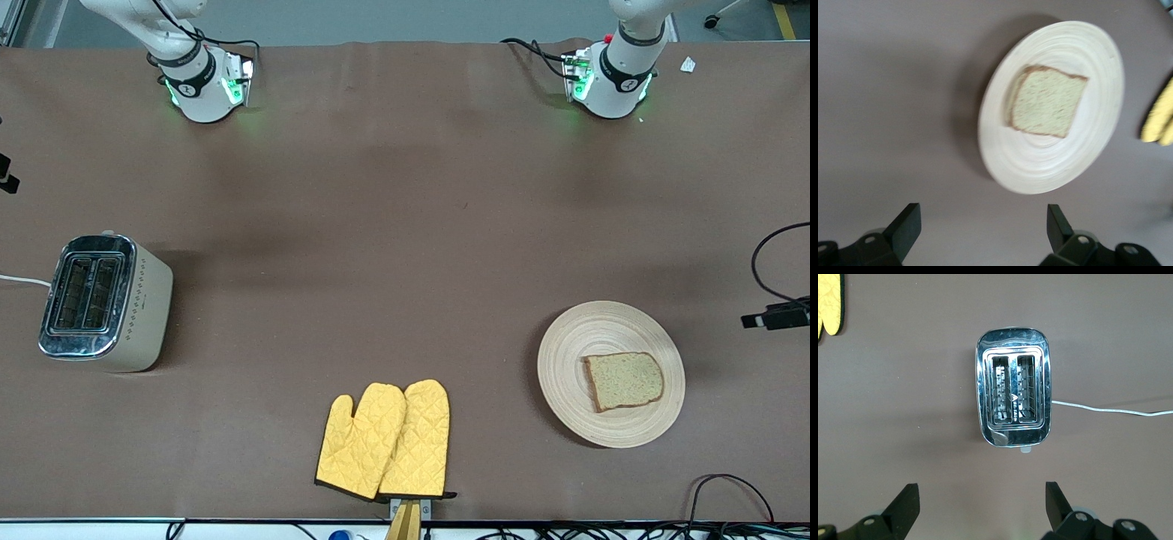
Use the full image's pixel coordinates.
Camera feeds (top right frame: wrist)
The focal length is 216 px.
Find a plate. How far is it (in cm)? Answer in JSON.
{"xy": [1095, 127], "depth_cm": 45.1}
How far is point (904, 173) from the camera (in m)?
0.323
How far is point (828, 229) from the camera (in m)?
0.302
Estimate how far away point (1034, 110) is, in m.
0.348
